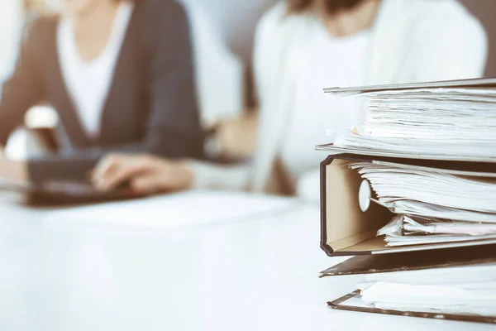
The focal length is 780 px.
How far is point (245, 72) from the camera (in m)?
1.50
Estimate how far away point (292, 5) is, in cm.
140.9
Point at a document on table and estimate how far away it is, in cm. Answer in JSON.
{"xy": [177, 208], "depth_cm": 102.2}
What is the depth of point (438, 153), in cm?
64.4
